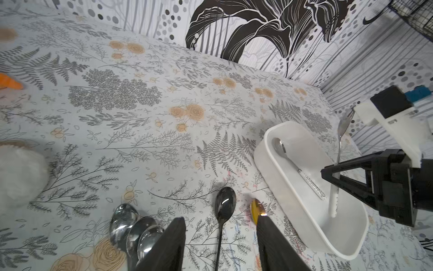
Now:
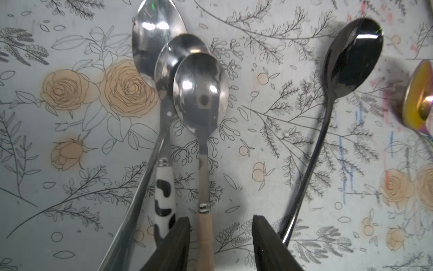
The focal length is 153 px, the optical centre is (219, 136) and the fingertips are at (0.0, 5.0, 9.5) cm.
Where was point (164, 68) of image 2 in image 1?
[131, 243]
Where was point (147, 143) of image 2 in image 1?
out of view
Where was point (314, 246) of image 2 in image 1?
out of view
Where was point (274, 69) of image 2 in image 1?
[191, 216]
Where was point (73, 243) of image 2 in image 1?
out of view
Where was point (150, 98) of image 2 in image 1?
[122, 256]
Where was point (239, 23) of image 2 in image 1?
[171, 196]
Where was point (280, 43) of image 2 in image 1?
[193, 201]
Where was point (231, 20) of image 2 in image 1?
[167, 196]
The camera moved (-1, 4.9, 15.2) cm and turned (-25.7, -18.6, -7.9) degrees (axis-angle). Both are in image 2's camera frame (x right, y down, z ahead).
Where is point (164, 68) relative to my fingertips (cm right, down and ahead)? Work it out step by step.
Same point in image 1: (131, 243)
Lens distortion: small, but non-square pixels can throw off triangulation
Estimated depth ≈ 9.3 cm
Right of the camera ≈ -3.3 cm
Down from the camera ≈ -3.9 cm
Offset = (right, down, depth) - fingertips = (-3.3, -3.9, 9.3) - (0.0, 5.0, 9.5) = (-3.3, -8.9, -0.2) cm
Between the fingers? no
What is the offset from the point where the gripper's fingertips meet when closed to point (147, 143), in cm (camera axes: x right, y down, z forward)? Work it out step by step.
Same point in image 1: out of view, so can't triangulate
Estimated depth ≈ 10.4 cm
Right of the camera = (x - centre x) · depth / focal length = (147 - 219) · 10.4 / 153 = -4.9 cm
Down from the camera = (y - centre y) · depth / focal length = (143 - 136) · 10.4 / 153 = 0.5 cm
Offset = (right, down, depth) - fingertips = (-4.9, 0.5, 10.4) - (0.0, 5.0, 9.5) = (-4.9, -4.5, 0.9) cm
Between the fingers? no
